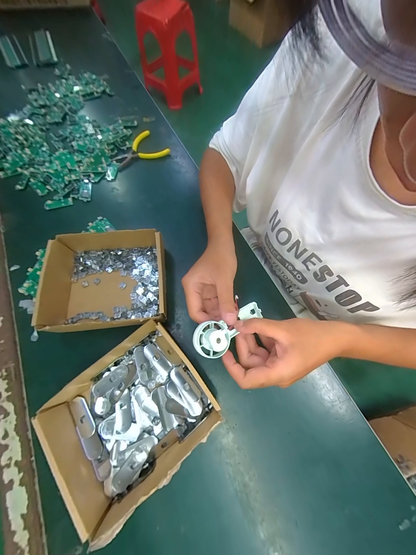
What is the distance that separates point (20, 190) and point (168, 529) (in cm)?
58.4

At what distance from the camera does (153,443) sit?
24.4 cm

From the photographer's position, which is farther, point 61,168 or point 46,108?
point 46,108

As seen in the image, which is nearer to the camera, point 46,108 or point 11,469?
point 11,469

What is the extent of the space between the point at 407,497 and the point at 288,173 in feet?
1.381

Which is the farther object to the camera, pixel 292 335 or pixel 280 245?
pixel 280 245

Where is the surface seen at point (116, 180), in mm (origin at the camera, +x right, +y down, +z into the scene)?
(-194, -205, 414)

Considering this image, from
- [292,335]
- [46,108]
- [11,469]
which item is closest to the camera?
[292,335]

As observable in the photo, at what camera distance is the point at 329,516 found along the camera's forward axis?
8.90 inches

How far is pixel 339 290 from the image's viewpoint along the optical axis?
0.864 feet

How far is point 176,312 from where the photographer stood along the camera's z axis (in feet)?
1.029

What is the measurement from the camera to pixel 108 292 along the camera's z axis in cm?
32.2

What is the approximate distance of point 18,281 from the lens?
32.2 cm

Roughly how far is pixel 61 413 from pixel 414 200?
1.375 feet

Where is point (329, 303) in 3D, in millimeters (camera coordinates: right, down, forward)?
(181, 39, 289)

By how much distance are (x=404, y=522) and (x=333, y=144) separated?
1.409ft

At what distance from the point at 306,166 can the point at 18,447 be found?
0.489 metres

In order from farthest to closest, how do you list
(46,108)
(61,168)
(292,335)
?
(46,108), (61,168), (292,335)

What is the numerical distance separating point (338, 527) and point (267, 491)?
0.273 feet

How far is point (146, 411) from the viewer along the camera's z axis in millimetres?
256

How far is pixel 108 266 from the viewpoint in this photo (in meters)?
0.331

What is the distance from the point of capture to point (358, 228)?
21.0 centimetres

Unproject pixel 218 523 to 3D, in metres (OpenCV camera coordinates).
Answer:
(0.012, 0.285, 0.226)
